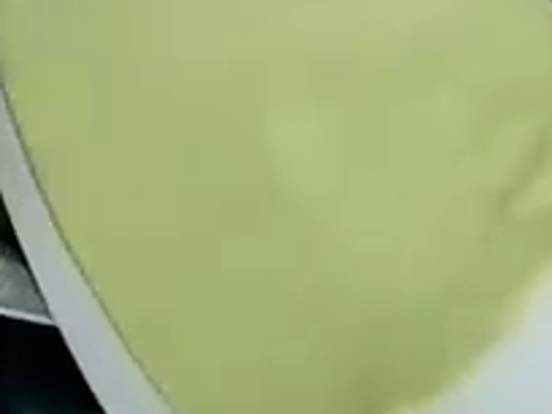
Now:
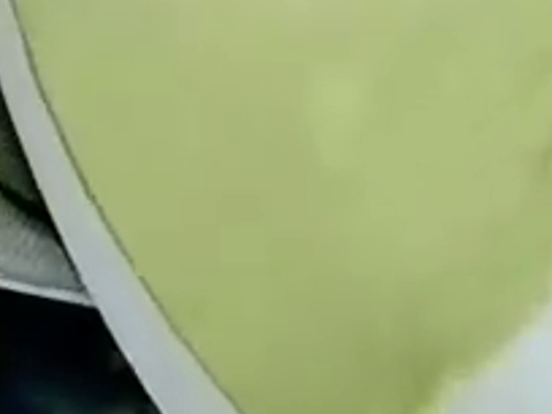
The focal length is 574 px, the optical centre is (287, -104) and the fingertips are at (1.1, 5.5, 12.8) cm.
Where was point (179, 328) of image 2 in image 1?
[135, 351]
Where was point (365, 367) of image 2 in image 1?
[318, 395]
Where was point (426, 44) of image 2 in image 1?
[389, 85]
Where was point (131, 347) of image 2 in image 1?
[88, 367]
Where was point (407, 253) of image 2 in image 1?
[361, 288]
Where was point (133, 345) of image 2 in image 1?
[91, 365]
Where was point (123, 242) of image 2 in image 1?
[83, 266]
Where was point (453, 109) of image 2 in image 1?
[412, 151]
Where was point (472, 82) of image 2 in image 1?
[432, 125]
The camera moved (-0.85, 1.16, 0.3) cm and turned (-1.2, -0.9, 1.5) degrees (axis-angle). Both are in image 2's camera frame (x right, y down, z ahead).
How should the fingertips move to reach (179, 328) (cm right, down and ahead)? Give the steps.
In image 1: (135, 351)
Lens distortion: too large to triangulate
Depth by eye ≈ 13.8 cm
Right of the camera ≈ -3.3 cm
Down from the camera ≈ 13.3 cm
Offset = (right, down, depth) - fingertips = (-3.3, 13.3, 13.8) - (1.1, 5.5, 12.8) = (-4.4, 7.8, 1.0) cm
Between the fingers? no
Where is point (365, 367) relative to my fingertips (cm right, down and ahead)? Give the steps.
In image 1: (318, 395)
Lens distortion: too large to triangulate
Depth by eye ≈ 12.5 cm
Right of the camera ≈ 2.3 cm
Down from the camera ≈ 13.8 cm
Offset = (right, down, depth) - fingertips = (2.3, 13.8, 12.5) - (1.1, 5.5, 12.8) = (1.2, 8.3, -0.3) cm
Between the fingers? no
